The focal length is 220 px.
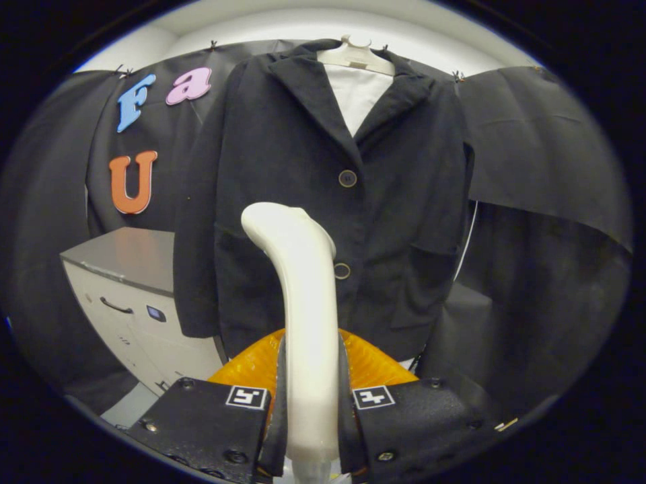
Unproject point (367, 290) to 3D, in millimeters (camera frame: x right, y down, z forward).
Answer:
(64, 78, 299)

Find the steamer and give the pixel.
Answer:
[299, 295]

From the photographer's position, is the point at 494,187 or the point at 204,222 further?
the point at 494,187

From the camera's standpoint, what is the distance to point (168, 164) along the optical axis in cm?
61.1

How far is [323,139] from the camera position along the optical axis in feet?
0.812

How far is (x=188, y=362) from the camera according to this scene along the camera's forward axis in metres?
0.335

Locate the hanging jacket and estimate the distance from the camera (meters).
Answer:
(323, 188), 0.260 meters

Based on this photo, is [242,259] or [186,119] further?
[186,119]

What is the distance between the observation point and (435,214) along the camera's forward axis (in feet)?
0.968

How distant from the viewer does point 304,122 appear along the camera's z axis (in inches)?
9.42

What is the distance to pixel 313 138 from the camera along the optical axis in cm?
24.5

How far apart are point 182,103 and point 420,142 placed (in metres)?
0.882

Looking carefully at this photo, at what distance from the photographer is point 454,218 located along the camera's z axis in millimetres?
295

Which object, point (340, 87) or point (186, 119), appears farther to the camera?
point (186, 119)

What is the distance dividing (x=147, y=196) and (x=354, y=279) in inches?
33.94

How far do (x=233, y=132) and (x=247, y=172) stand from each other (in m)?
0.071

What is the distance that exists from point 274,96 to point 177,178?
62.7cm

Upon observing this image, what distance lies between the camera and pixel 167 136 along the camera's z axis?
0.573 meters

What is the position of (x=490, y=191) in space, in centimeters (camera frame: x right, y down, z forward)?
(60.8, -20.9, 58.6)
